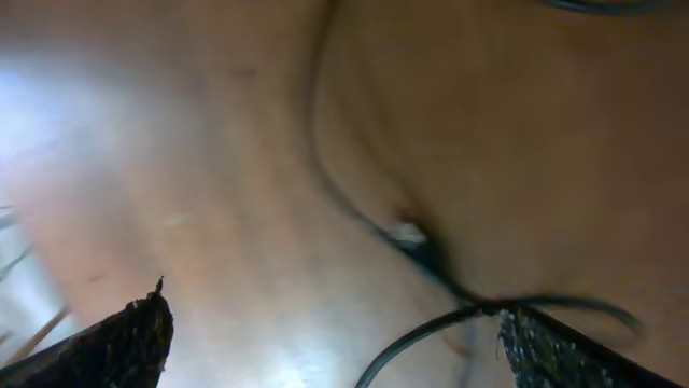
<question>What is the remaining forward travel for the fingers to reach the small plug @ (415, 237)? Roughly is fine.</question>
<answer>approximately 3 in</answer>
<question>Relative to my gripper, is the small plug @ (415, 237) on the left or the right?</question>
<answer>right</answer>
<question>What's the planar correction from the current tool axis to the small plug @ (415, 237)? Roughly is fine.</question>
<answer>right by 1 in and down by 1 in</answer>
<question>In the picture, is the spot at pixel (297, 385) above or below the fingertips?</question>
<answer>below</answer>
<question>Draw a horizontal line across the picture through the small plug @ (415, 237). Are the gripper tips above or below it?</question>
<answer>below</answer>
